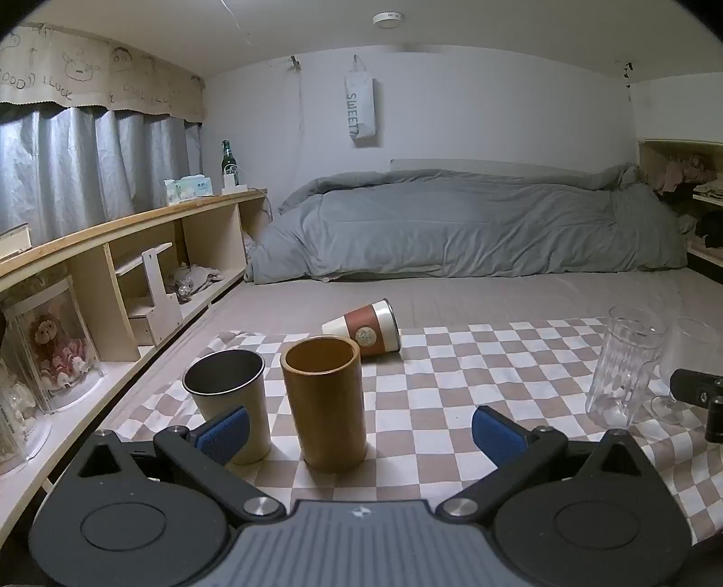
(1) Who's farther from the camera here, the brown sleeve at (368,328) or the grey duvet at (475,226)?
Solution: the grey duvet
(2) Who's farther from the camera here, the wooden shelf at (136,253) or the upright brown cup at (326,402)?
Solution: the wooden shelf
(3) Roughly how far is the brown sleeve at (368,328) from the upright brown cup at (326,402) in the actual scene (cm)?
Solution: around 21.5 cm
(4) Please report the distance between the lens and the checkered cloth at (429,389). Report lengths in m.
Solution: around 0.422 m
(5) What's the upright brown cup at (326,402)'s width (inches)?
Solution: around 2.5 in
